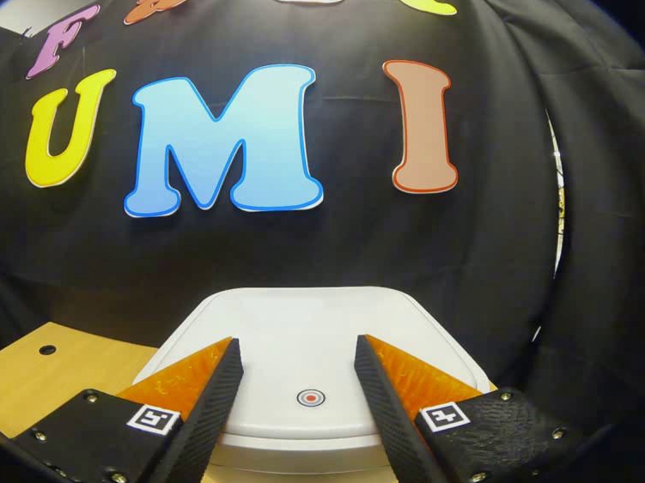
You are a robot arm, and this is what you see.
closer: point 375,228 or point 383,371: point 383,371
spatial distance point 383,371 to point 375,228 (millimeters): 391
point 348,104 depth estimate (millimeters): 423
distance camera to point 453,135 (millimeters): 472
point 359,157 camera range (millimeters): 446
